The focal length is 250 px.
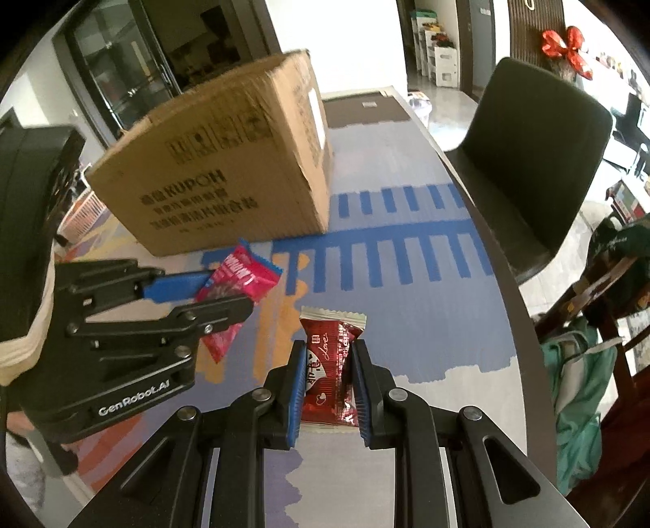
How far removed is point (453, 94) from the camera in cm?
211.3

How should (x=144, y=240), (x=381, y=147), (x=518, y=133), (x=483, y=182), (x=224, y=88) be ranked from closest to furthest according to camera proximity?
(x=224, y=88) → (x=144, y=240) → (x=381, y=147) → (x=518, y=133) → (x=483, y=182)

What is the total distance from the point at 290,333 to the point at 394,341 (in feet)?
0.249

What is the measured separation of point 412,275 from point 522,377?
0.116 meters

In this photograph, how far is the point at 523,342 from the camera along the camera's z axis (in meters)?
0.137

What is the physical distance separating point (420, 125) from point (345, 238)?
0.256m

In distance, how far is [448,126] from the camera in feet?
5.428

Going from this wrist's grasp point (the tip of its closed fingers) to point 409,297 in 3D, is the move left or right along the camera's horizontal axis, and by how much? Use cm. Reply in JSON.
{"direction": "right", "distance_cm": 5.9}

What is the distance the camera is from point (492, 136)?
45.4cm

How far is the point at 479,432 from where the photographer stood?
0.053 m

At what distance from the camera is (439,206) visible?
0.218 meters

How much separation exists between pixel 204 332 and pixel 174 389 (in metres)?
0.042

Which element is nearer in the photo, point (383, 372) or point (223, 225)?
point (383, 372)

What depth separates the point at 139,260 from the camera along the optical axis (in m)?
0.282

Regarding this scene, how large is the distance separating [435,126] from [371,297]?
2.150 m

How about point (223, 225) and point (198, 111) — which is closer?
point (198, 111)

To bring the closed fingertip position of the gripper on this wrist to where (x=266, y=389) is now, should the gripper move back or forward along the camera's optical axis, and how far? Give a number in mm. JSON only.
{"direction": "back", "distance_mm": 52}

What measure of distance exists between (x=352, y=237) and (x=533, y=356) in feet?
0.591

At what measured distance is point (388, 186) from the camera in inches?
9.71

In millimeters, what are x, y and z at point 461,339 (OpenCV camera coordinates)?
(92, 42, 153)

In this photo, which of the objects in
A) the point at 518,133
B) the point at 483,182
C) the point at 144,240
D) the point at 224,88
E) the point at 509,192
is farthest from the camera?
the point at 483,182

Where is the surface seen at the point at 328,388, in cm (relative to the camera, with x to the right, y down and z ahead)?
(0.0, 4.6, 10.1)

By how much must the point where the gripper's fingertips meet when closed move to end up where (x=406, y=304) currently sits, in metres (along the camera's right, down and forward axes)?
(0.055, -0.019, 0.047)

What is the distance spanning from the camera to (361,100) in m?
0.420

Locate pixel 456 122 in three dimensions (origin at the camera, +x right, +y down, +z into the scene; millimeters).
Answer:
(1129, -1384, 1678)

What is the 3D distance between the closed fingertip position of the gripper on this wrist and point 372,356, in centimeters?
4.6
